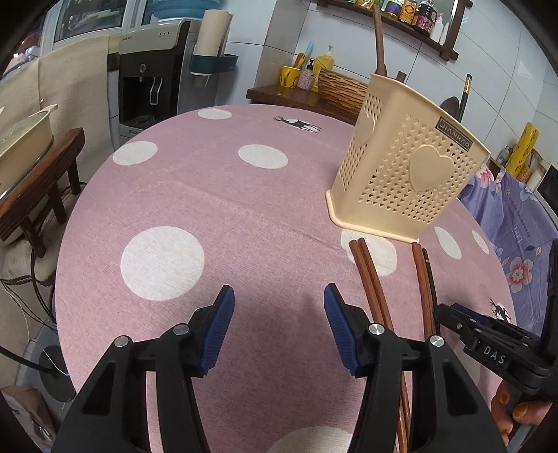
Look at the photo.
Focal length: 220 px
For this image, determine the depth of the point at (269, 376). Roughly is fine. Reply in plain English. Somewhere near 110 mm.
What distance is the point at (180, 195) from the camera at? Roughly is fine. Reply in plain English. The point at (180, 195) sits about 195 mm away.
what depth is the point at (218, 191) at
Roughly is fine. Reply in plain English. 211 mm from the camera.
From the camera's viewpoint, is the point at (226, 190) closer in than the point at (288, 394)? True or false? False
